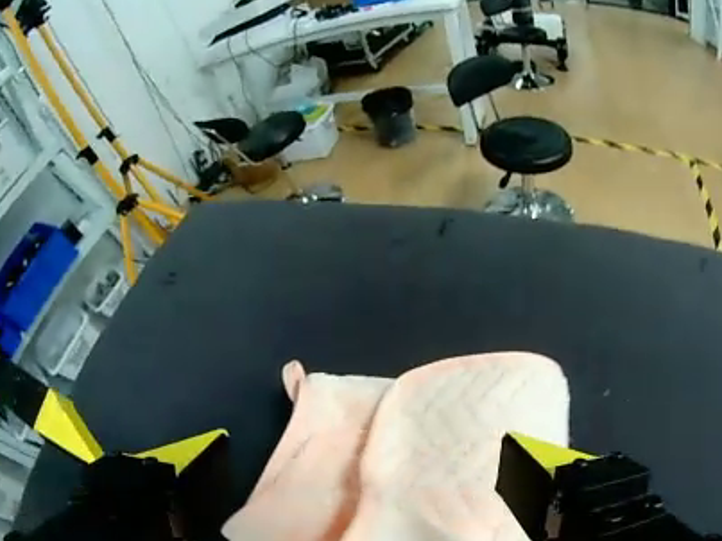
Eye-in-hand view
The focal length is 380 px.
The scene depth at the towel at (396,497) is 7.7 inches.
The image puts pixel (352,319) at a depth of 13.5 inches.
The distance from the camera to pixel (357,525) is 7.1 inches.
